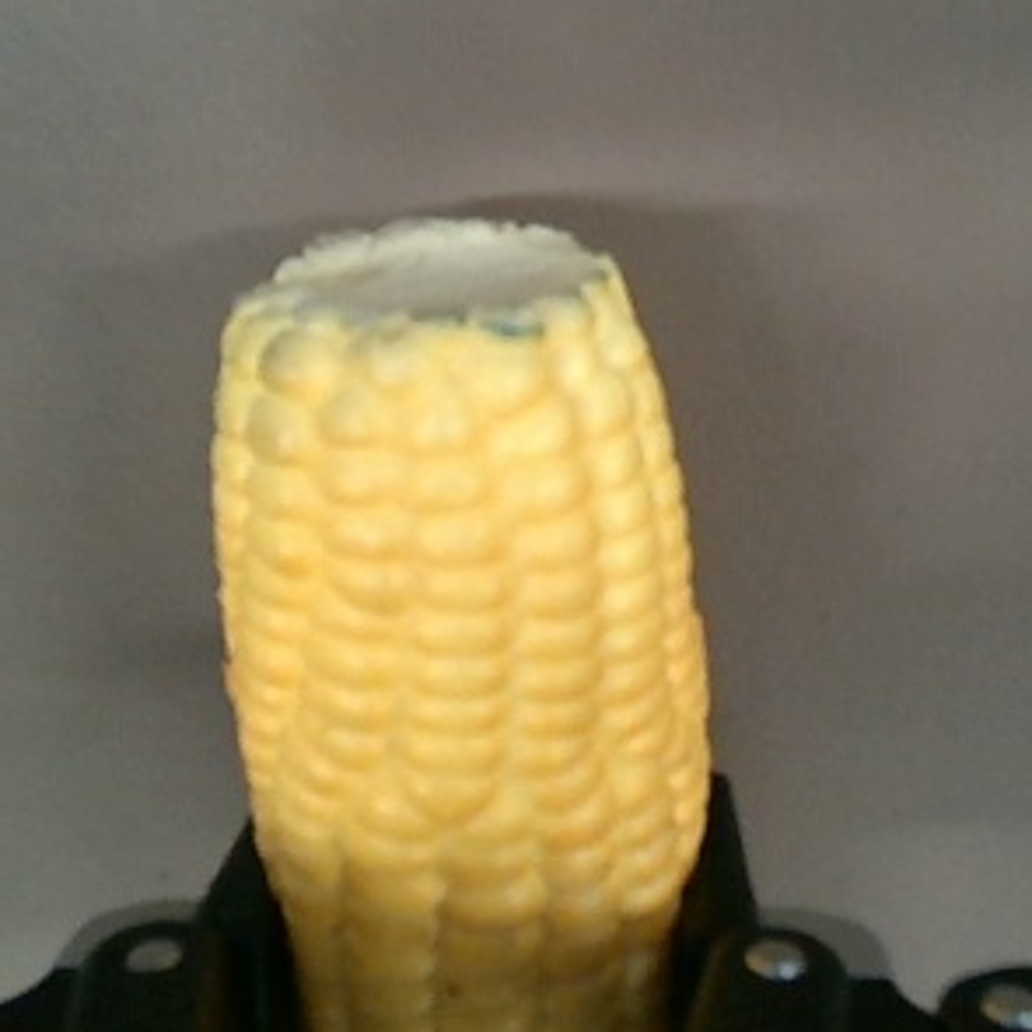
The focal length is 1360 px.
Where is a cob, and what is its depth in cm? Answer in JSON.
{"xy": [453, 526], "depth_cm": 11.2}
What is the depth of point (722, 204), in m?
0.140
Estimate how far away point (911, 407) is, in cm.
14.9
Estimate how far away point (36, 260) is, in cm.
14.2
